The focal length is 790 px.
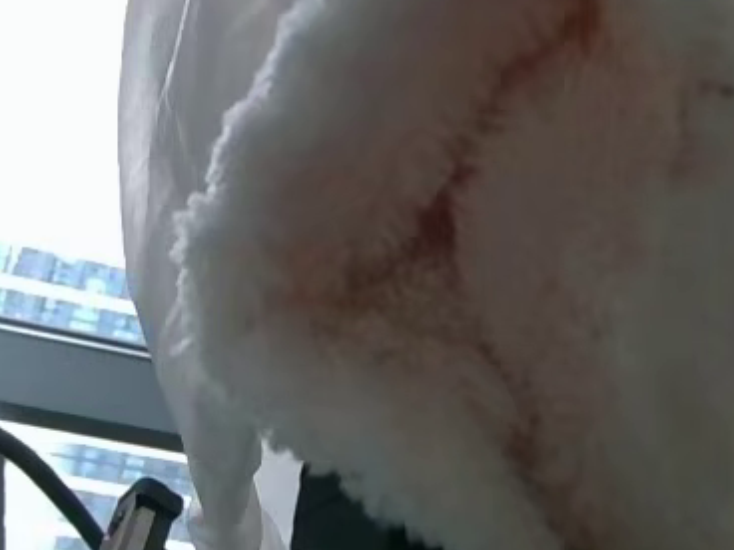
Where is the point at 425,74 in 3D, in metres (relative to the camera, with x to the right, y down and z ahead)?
(0.004, -0.015, 0.057)

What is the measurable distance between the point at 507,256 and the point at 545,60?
0.01 m

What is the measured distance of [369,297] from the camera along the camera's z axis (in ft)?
0.20

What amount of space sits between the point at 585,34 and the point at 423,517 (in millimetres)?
37

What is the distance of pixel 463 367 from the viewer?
0.06 m

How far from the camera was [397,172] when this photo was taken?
2.36 inches

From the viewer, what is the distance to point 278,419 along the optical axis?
0.201 ft

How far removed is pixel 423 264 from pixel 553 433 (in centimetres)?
1.6

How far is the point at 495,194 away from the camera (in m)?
0.06

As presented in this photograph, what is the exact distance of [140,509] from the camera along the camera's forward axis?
0.608ft

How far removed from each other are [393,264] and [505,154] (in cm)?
1.2

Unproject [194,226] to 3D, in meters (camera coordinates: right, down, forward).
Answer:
(-0.014, -0.004, 0.064)

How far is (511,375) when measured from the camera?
60 mm

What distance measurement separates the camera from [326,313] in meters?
0.06

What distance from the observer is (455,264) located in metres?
0.06

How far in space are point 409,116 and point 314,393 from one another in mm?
22

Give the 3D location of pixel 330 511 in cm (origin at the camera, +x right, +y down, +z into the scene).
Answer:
(-0.3, 1.9, 6.6)
